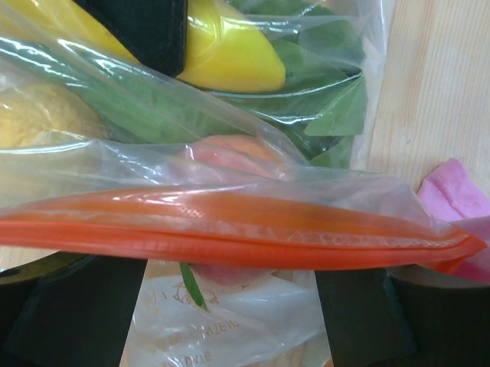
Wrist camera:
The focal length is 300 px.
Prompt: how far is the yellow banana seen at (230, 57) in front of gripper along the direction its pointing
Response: 1.0 inches along the approach axis.

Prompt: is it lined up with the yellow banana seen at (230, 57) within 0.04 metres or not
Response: no

